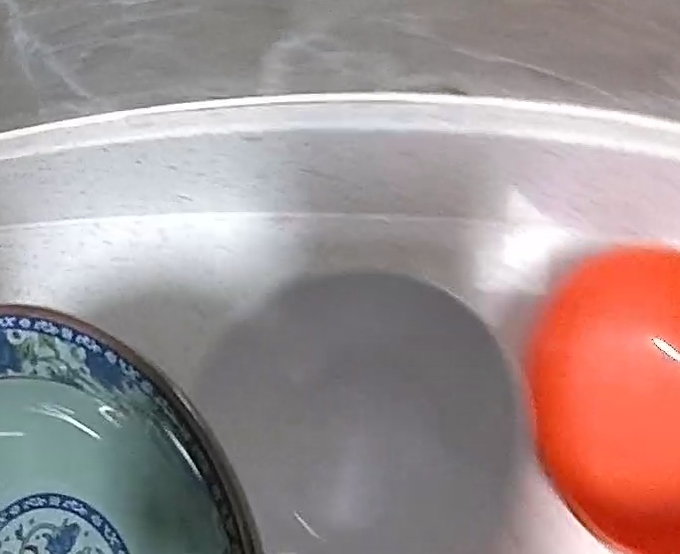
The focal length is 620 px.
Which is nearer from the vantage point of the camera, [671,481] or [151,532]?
[151,532]

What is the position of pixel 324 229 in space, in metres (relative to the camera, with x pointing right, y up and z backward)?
(-0.006, 0.020, -0.257)

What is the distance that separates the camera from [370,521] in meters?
0.194

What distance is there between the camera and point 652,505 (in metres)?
0.175

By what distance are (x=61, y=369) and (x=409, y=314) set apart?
13.7cm

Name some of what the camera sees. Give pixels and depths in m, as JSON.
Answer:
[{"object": "white bowl", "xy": [371, 428], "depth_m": 0.211}, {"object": "orange bowl", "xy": [671, 418], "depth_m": 0.189}]

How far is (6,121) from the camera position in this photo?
0.802ft

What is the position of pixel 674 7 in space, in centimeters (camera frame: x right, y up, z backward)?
(11.3, 9.5, -16.8)

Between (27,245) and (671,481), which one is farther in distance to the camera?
(27,245)

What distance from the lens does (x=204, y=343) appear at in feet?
0.775

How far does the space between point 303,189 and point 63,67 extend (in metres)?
0.110

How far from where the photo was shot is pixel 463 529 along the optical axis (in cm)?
19.0

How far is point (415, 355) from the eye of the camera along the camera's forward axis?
0.732 feet

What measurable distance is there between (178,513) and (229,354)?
10.6 cm

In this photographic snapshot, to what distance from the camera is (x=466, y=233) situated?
248mm

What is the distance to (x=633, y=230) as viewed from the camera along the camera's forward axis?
24.2 cm

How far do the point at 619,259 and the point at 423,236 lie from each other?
0.279 feet

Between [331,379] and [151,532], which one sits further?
[331,379]
